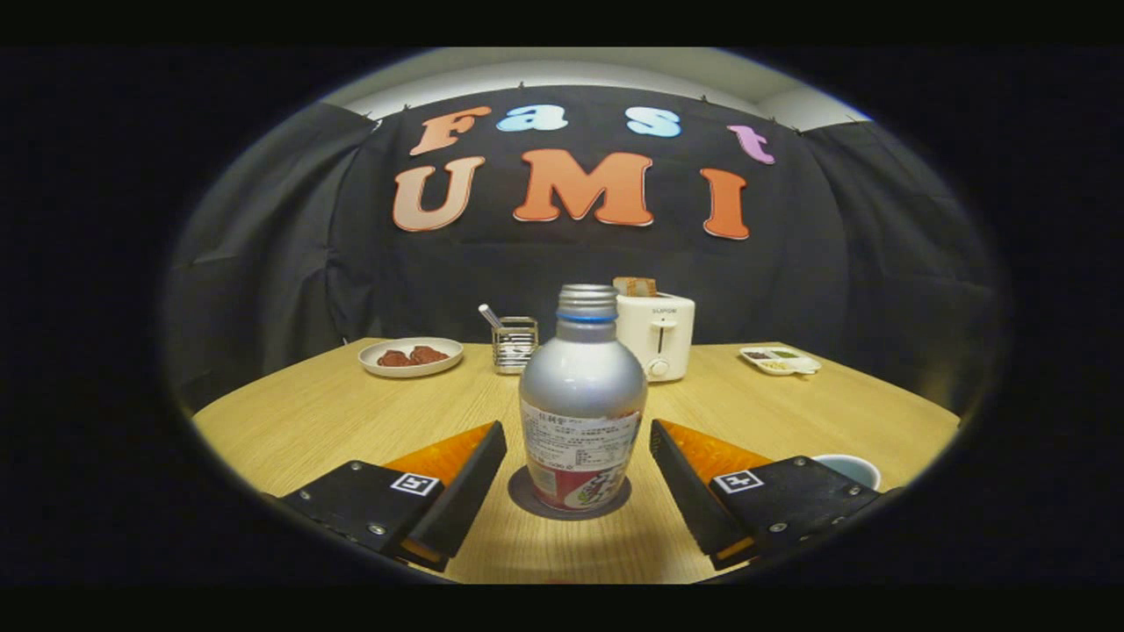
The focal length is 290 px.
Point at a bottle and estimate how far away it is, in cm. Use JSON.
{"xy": [583, 384], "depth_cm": 13.3}
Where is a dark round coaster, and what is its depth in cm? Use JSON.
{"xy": [521, 488], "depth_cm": 19.1}
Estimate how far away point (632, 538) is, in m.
0.136
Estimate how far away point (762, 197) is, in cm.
62.4
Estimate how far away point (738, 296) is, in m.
0.706
